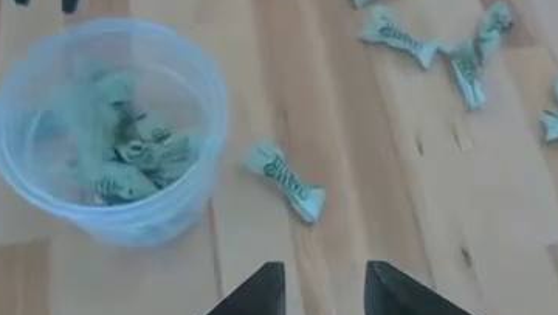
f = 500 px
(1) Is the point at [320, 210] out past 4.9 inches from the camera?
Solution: yes
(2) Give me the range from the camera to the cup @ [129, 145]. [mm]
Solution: 265 millimeters
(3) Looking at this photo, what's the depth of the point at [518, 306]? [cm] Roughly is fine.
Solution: 29 centimeters
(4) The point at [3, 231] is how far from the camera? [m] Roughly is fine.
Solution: 0.29 meters
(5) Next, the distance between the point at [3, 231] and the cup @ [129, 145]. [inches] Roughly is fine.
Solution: 4 inches
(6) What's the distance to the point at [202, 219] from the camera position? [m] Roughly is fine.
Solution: 0.30 meters
